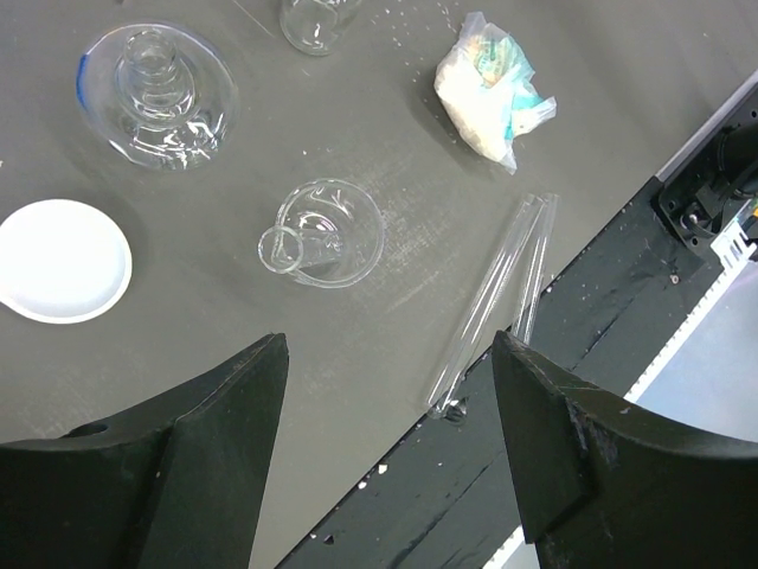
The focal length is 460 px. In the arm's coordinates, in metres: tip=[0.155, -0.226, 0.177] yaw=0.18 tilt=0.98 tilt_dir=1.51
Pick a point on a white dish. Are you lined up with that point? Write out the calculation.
White dish: pixel (64, 251)
Spot straight below the gripper: (309, 330)
Gap right in the picture ≈ -0.136 m
Gap up in the picture ≈ 0.045 m
Picture right, in the arm's axes = (cos(yaw), sin(yaw)) = (cos(0.18), sin(0.18)) = (0.984, 0.179)
Picture up, in the arm's axes = (-sin(yaw), cos(yaw)) = (-0.179, 0.984)
Move = gap right · picture right + gap up · picture up = -0.136 · (0.984, 0.179) + 0.045 · (-0.179, 0.984) = (-0.142, 0.020) m
Target = tip + move = (0.155, -0.226) + (-0.142, 0.020) = (0.013, -0.206) m
Length of the move = √((-0.142)² + 0.020²) = 0.143 m
Lined up (within 0.02 m)? 0.143 ≥ 0.02, so no
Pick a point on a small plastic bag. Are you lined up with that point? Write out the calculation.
Small plastic bag: pixel (488, 95)
Spot straight below the gripper: (309, 330)
Gap right in the picture ≈ 0.112 m
Gap up in the picture ≈ 0.157 m
Picture right, in the arm's axes = (cos(yaw), sin(yaw)) = (cos(0.18), sin(0.18)) = (0.984, 0.179)
Picture up, in the arm's axes = (-sin(yaw), cos(yaw)) = (-0.179, 0.984)
Move = gap right · picture right + gap up · picture up = 0.112 · (0.984, 0.179) + 0.157 · (-0.179, 0.984) = (0.082, 0.175) m
Target = tip + move = (0.155, -0.226) + (0.082, 0.175) = (0.237, -0.051) m
Length of the move = √(0.082² + 0.175²) = 0.193 m
Lined up (within 0.02 m)? 0.193 ≥ 0.02, so no
